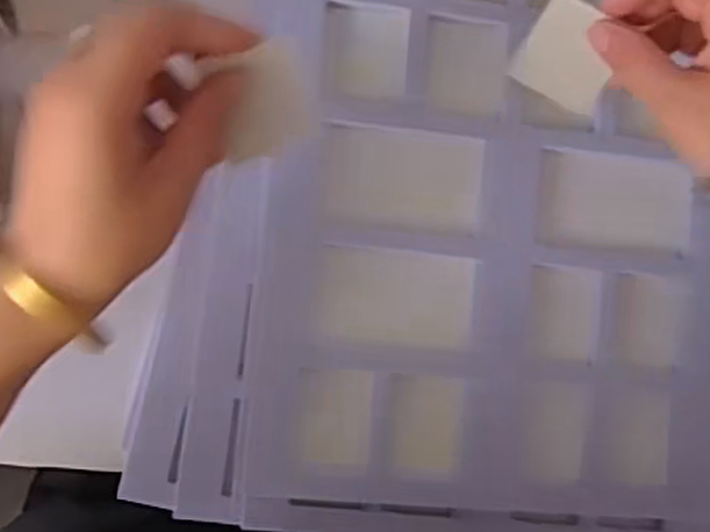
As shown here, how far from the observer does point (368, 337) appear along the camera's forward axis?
0.464m

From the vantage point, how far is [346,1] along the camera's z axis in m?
0.481

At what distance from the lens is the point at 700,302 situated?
48.8cm

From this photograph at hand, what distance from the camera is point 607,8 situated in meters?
0.404

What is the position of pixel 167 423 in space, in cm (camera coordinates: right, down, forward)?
(-10.4, 8.9, 48.4)

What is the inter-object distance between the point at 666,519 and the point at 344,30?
0.324m

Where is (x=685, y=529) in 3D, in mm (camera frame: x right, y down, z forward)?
(189, 151, 492)

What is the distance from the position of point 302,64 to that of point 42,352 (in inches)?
8.39

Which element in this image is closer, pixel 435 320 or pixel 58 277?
pixel 58 277

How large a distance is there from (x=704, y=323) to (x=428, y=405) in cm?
16.3

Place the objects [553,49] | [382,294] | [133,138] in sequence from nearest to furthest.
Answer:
[133,138]
[553,49]
[382,294]

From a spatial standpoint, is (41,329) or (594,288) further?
(594,288)

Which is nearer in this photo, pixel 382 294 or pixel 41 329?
pixel 41 329

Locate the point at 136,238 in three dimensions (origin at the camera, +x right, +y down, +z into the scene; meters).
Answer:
(-0.083, -0.010, 0.334)

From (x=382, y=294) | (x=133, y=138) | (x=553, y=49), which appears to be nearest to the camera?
(x=133, y=138)

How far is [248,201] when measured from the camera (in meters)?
0.473

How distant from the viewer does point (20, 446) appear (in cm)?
48.2

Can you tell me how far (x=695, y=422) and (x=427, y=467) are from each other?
0.508ft

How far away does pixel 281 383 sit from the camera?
18.29 inches

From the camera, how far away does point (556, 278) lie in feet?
1.579

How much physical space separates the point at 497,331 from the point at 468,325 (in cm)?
1.6

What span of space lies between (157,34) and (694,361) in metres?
0.338

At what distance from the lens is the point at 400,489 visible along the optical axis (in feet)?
1.541
